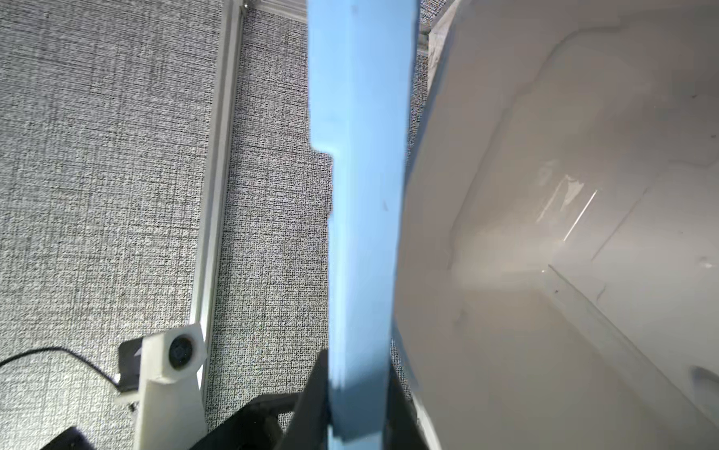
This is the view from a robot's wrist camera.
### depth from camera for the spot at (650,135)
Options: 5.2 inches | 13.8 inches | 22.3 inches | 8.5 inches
8.5 inches

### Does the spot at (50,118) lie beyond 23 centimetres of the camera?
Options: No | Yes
Yes

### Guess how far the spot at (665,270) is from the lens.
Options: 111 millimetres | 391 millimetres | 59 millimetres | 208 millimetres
208 millimetres

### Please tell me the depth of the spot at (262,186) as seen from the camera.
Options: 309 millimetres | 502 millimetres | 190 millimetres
502 millimetres

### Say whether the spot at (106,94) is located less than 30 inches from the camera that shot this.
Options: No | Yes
Yes

